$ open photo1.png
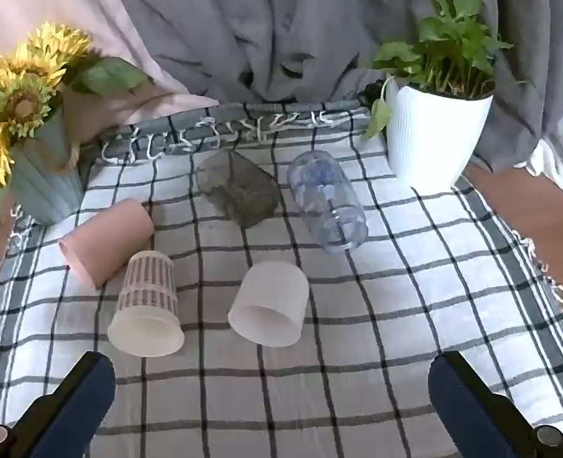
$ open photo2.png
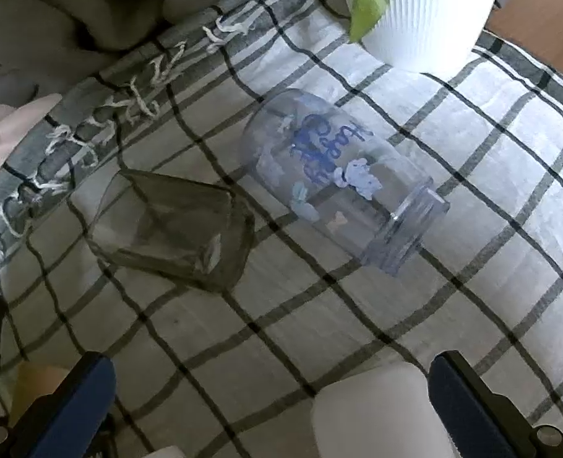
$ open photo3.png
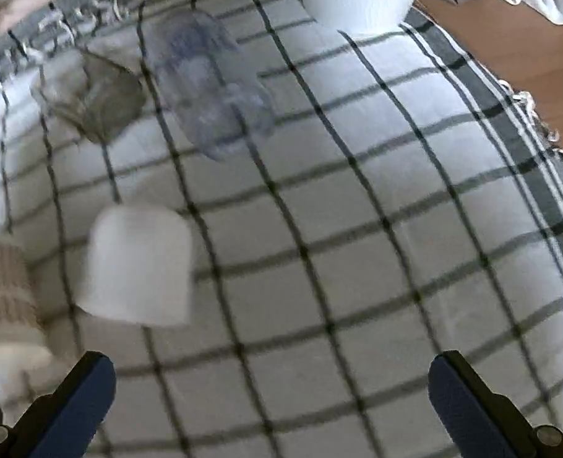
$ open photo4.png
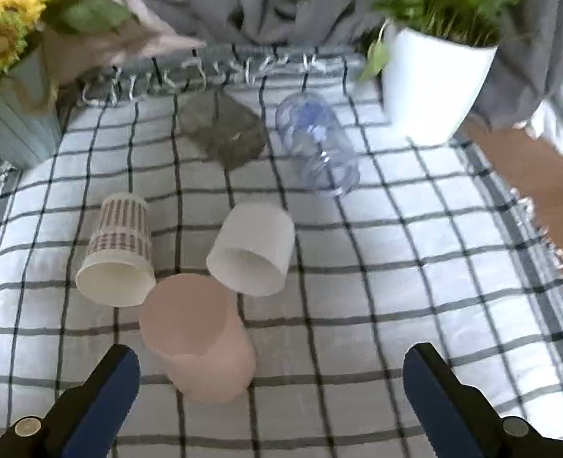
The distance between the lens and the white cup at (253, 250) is 11.8 inches.
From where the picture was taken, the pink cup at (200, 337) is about 8.5 inches away.
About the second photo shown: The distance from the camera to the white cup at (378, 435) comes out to 6.0 inches.
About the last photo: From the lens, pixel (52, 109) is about 17.8 inches away.
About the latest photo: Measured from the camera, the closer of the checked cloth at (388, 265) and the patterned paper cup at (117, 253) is the patterned paper cup.
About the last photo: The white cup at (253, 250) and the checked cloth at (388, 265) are 5.7 inches apart.
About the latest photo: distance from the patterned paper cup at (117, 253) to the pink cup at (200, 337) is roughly 5.1 inches
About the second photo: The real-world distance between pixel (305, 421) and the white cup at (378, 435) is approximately 2.9 inches.
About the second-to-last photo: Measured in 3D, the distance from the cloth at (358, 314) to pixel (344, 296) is 0.6 inches.
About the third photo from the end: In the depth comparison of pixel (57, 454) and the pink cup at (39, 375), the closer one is pixel (57, 454).
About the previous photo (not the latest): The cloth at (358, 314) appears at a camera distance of 9.3 inches.
